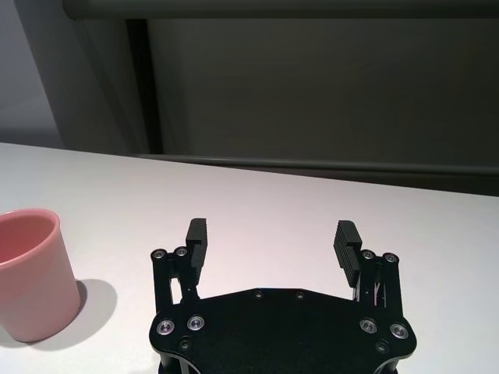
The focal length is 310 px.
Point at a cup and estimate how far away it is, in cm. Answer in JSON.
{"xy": [33, 273], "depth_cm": 20.4}
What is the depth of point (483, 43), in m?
0.744
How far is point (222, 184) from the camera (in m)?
0.441
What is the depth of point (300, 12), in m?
0.580
